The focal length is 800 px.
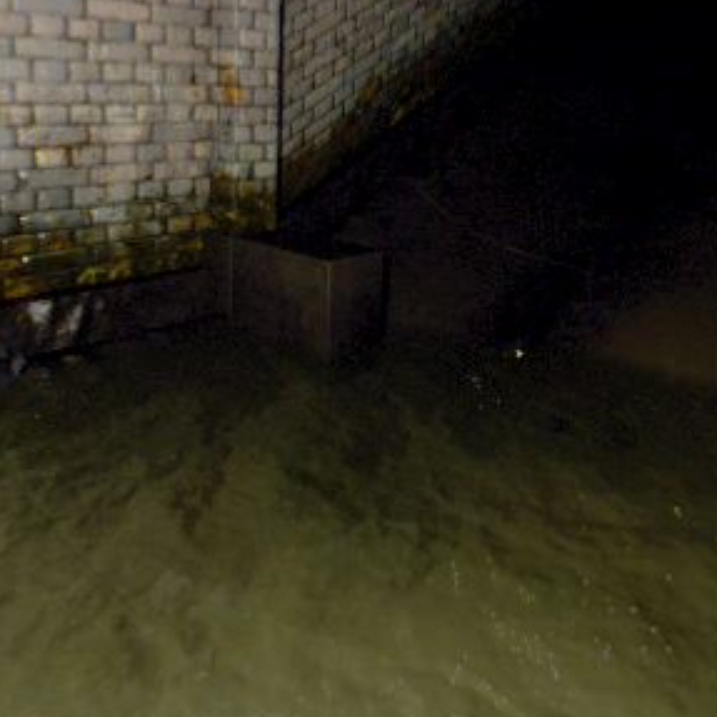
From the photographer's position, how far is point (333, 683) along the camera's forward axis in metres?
2.50

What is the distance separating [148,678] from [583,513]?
160 centimetres

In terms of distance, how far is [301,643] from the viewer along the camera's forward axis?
2654 millimetres

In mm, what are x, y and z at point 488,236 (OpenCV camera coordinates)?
(745, -713, 4443)

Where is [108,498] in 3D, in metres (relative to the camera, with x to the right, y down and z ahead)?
(-0.88, 0.46, 3.09)

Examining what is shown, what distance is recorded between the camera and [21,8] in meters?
3.16

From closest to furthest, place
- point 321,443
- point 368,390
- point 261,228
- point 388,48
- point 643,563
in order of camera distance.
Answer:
point 643,563 → point 321,443 → point 368,390 → point 261,228 → point 388,48

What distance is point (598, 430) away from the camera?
3313 millimetres

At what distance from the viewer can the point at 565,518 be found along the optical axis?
10.3ft

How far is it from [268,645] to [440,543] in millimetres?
781

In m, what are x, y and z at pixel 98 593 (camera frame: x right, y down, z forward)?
(-0.77, 0.67, 2.66)

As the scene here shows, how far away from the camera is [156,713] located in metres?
2.33

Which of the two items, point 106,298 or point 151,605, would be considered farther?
point 106,298

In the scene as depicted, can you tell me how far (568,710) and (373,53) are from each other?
11.7 ft

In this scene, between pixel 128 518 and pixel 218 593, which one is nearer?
pixel 218 593

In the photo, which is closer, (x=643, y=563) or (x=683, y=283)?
(x=643, y=563)

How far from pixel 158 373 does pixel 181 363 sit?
126 millimetres

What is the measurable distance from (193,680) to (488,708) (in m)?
0.83

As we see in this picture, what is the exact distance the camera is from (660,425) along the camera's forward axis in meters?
3.31

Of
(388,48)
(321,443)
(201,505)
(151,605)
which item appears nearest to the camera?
(151,605)

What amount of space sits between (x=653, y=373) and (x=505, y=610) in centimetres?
133

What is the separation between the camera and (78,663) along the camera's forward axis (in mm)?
2496

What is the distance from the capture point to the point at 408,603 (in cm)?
282
